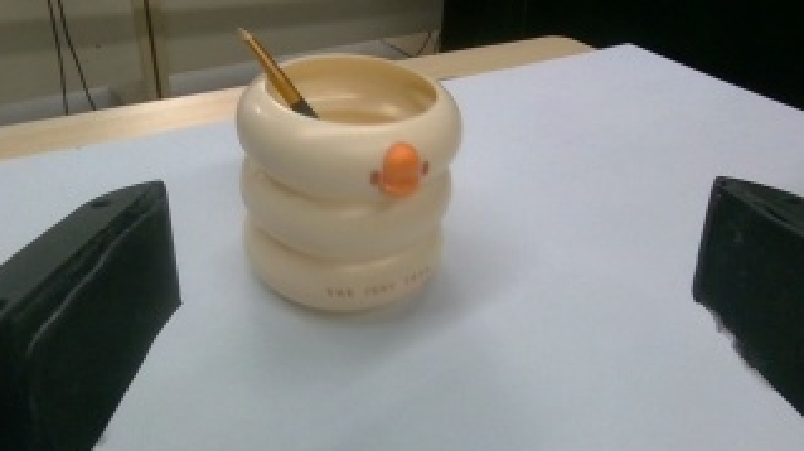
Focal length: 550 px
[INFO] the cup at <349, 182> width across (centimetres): 10
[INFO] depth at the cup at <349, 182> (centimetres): 22
